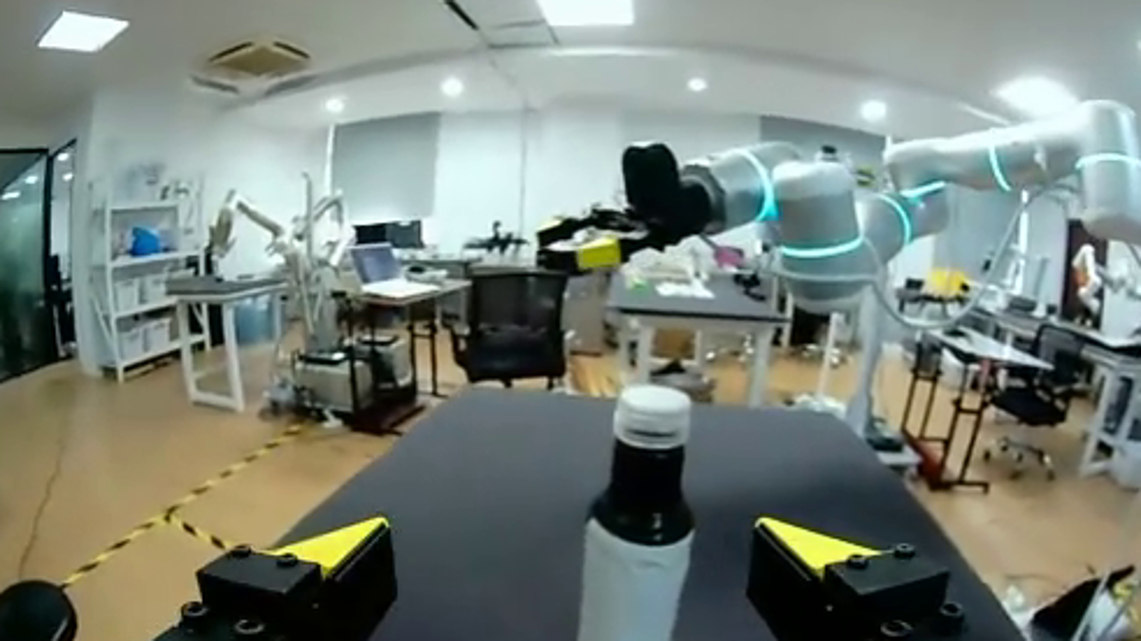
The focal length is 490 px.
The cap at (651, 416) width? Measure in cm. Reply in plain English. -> The width of the cap at (651, 416) is 3.7 cm.
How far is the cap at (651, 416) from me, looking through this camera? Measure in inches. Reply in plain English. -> From the lens, the cap at (651, 416) is about 9.5 in away.
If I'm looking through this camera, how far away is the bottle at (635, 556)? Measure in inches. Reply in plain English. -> The depth of the bottle at (635, 556) is 9.6 in.
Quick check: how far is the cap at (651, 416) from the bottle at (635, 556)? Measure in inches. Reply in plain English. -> The estimated distance from the bottle at (635, 556) to the cap at (651, 416) is 3.0 in.
